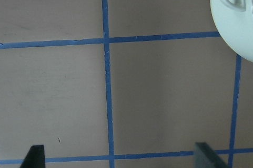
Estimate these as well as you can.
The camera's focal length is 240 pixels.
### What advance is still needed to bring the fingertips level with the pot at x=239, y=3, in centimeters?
That'd be 17.1 centimeters.

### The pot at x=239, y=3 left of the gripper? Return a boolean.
False

